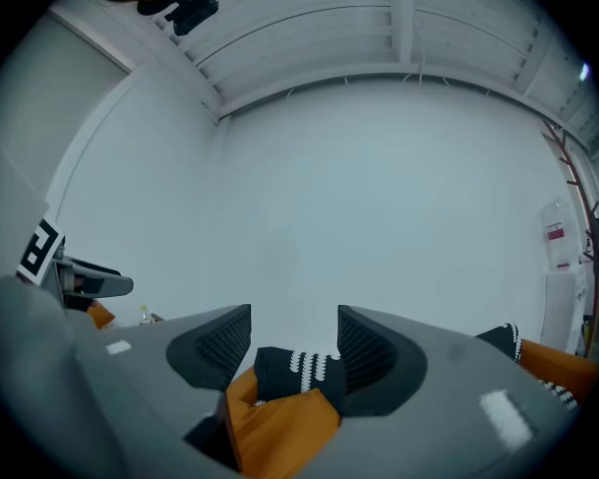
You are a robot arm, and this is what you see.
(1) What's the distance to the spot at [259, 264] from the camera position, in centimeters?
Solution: 87.8 centimeters
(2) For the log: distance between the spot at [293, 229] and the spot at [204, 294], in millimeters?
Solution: 833 millimeters
